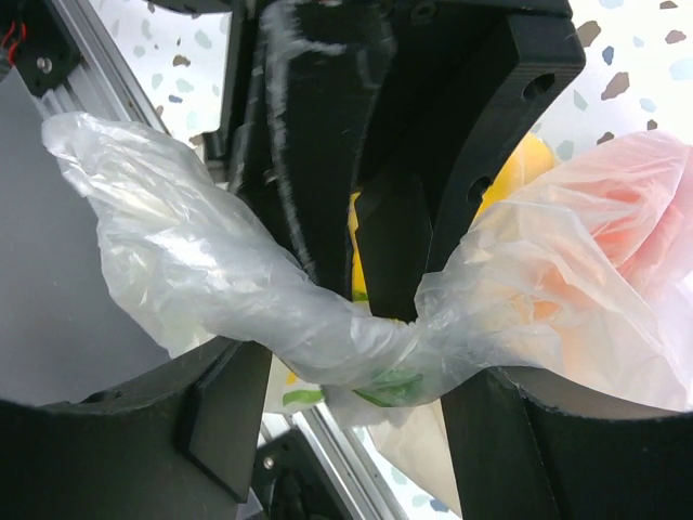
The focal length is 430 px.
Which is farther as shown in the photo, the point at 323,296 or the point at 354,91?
the point at 323,296

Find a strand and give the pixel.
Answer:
(325, 336)

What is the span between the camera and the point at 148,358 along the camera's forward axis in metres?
0.419

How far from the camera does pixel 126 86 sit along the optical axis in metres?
0.405

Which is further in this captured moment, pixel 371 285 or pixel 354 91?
pixel 371 285

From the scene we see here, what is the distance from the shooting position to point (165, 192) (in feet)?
0.354

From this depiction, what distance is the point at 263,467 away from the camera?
37.8cm

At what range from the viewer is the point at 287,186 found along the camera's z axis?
96 millimetres

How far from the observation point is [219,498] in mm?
92

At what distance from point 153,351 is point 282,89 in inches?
15.87

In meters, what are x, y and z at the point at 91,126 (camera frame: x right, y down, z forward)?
(-0.068, -0.036, 0.109)

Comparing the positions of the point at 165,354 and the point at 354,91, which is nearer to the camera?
the point at 354,91

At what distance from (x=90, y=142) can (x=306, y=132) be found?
62 mm

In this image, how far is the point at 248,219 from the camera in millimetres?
118

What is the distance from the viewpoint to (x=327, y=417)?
36.6 cm

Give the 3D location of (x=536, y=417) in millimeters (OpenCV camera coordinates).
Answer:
(29, 24, 67)

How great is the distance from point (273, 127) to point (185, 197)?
0.036 meters

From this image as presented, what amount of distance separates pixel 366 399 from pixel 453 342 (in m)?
0.030
